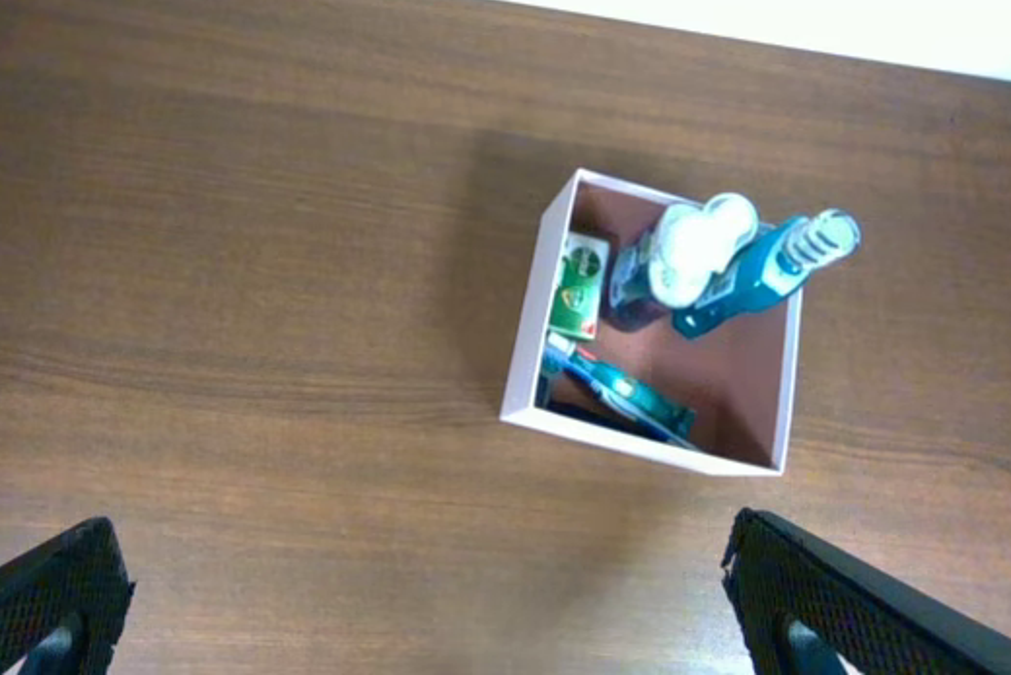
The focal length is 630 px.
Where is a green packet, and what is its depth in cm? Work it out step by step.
Pixel: (586, 249)
Edge pixels: (570, 338), (587, 236)
Size in pixels = √((587 - 570)² + (338 - 236)²) = 103 px
Physical size ≈ 9.1 cm
Distance = focal length × physical size / size in pixels = 630 × 9.1 / 103 = 55.7 cm
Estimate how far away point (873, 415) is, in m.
0.568
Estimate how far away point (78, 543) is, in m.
0.083
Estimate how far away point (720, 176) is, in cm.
60.7
